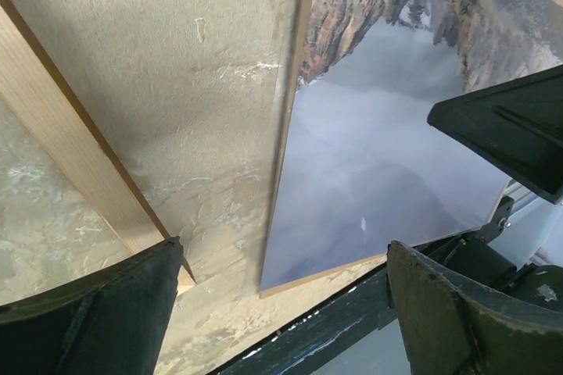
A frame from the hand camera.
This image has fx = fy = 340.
The gripper's remaining advance to be level with the wooden strip near 8,58 is 15 mm.
The left-right offset of the wooden strip near 8,58 with respect to the end effector is 79 mm left.
